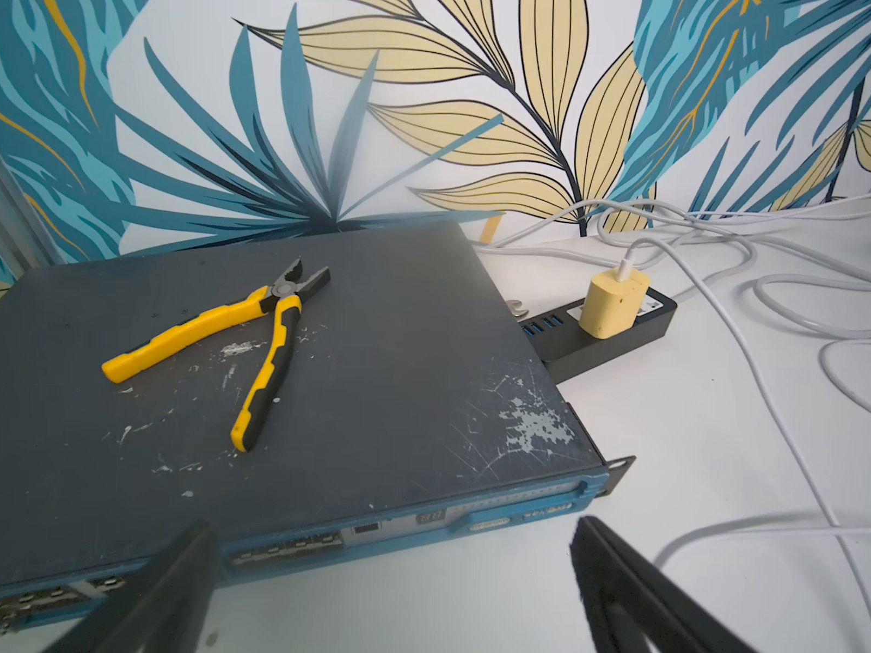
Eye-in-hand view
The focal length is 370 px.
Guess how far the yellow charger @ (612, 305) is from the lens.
Looks like 11.1 inches.
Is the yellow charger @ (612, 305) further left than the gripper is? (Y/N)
N
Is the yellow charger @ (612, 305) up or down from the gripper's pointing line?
The gripper should go down.
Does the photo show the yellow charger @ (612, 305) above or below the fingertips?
In the photo, the yellow charger @ (612, 305) is above the fingertips.
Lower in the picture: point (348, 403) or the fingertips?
The fingertips are lower in the picture.
